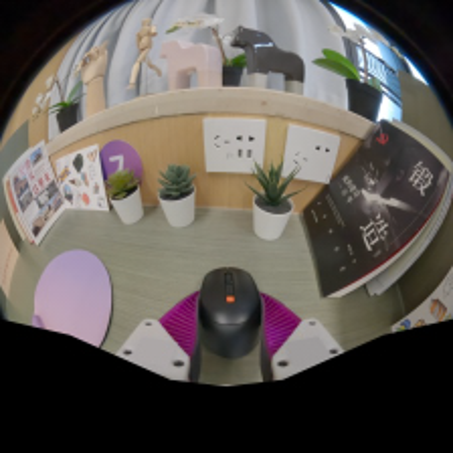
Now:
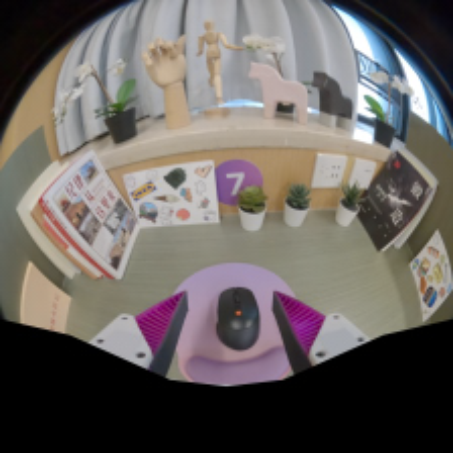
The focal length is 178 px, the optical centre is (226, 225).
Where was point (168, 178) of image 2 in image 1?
[75, 163]
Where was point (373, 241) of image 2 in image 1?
[318, 276]
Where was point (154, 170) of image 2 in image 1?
[68, 156]
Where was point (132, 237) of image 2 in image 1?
[56, 214]
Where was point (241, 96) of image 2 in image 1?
hidden
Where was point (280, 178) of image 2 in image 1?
[161, 160]
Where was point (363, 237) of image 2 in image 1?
[296, 264]
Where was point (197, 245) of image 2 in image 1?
[81, 229]
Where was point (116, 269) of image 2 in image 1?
[35, 237]
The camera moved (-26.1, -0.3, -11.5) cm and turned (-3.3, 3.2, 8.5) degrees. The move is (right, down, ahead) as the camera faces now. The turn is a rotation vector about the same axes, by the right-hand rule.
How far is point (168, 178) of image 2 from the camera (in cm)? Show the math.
In image 1: (75, 163)
Lens distortion: too large to triangulate
Depth by eye ~ 35.7 cm
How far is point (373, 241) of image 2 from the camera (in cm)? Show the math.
In image 1: (318, 276)
Lens distortion: too large to triangulate
Depth by eye ~ 34.2 cm
